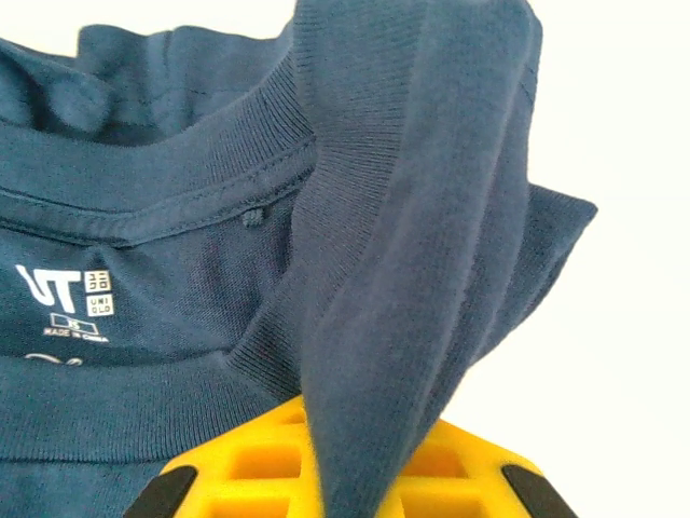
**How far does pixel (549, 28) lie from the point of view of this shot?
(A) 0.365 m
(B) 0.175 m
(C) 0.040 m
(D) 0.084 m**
B

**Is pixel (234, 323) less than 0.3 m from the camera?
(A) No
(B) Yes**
B

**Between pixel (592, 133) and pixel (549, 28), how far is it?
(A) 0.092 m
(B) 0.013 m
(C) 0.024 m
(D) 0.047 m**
D

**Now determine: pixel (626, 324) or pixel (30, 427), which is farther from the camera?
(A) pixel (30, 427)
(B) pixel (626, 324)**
B

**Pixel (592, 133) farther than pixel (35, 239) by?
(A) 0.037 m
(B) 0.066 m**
A

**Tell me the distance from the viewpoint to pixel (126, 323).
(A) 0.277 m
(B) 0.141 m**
B

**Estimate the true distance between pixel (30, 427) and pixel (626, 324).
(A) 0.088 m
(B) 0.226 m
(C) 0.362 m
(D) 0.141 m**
B

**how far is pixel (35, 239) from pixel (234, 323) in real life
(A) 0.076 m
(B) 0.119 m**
A

